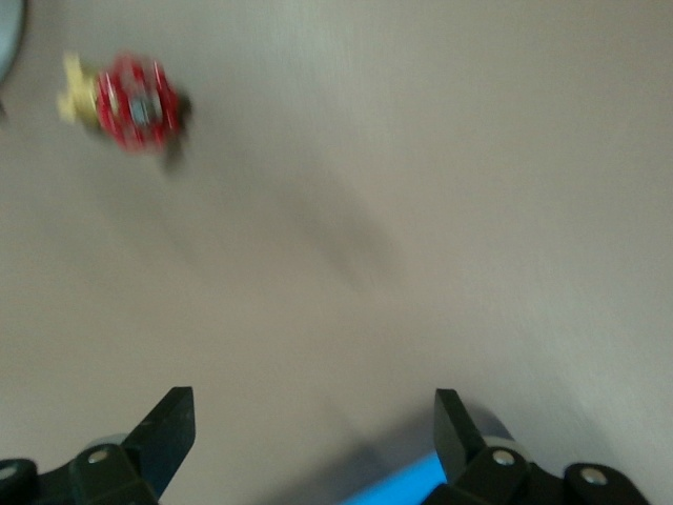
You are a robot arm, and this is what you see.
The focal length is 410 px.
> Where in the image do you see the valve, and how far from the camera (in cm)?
(131, 91), 22.5 cm
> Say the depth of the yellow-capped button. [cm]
This image doesn't seem to have a yellow-capped button in it.
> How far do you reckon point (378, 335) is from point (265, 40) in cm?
roughly 19.6 cm
